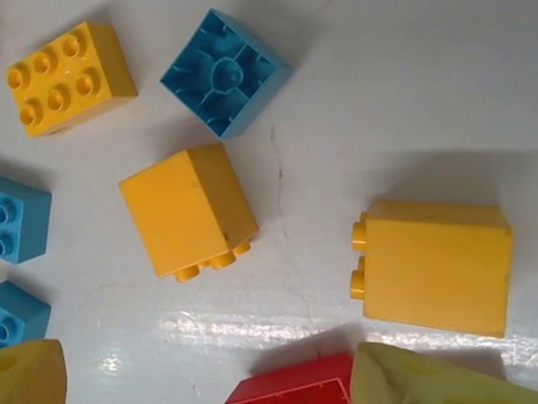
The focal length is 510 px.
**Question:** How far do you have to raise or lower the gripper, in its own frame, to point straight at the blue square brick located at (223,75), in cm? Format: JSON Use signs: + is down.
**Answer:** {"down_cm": -2.5}

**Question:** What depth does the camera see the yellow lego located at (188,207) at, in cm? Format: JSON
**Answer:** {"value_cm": 17.5}

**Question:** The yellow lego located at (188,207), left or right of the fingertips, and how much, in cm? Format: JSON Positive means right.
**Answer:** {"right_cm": -0.7}

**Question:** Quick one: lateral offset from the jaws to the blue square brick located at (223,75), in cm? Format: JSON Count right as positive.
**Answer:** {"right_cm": 0.5}

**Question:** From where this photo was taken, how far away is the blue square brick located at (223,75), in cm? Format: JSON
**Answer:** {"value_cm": 18.3}

